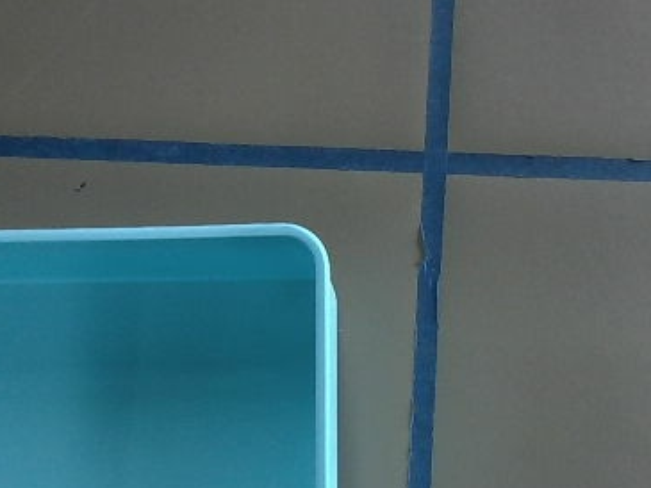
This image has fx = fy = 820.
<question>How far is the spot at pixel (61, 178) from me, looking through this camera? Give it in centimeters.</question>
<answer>39.5 cm</answer>
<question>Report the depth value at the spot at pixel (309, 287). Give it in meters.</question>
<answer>0.372 m</answer>
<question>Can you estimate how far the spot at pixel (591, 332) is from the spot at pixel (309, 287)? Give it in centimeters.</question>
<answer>12.8 cm</answer>
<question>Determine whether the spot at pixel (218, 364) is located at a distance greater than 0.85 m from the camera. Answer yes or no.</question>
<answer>No</answer>
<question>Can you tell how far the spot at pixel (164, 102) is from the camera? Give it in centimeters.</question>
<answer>39.3 cm</answer>
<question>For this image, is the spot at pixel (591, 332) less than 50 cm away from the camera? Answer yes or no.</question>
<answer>Yes</answer>
